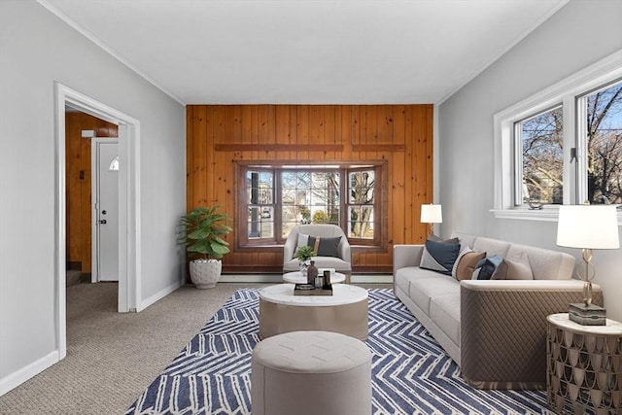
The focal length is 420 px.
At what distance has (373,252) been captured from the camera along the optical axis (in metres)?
6.34

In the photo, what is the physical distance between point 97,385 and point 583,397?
2.97 m

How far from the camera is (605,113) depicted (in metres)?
2.90

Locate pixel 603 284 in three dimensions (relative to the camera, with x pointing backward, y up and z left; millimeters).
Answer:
(-2740, -504, -1915)

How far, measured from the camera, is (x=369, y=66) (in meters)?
4.55

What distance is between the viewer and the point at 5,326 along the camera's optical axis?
2.65m

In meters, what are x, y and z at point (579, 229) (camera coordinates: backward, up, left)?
(-2.29, -0.12, -1.47)

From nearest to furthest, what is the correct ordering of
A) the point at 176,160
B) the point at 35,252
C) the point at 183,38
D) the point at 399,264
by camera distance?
the point at 35,252 → the point at 183,38 → the point at 399,264 → the point at 176,160

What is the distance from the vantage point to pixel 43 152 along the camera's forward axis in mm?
3039

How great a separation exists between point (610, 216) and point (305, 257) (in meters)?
2.54

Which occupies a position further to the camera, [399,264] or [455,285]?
[399,264]

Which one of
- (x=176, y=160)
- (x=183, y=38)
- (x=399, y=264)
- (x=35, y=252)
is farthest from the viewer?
(x=176, y=160)

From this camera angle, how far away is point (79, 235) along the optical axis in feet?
20.9

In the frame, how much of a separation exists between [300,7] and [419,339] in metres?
2.86

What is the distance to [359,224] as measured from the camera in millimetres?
6629

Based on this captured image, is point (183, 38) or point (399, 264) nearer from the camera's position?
point (183, 38)

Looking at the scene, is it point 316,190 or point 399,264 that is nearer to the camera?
point 399,264

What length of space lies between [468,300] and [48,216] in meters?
3.00

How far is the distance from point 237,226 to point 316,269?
9.38 feet

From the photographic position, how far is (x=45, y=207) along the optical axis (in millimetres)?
3053

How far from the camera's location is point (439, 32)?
3.68 m

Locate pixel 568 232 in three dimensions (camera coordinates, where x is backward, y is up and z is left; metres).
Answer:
(-2.34, -0.14, -1.44)

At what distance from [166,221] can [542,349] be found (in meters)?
4.52
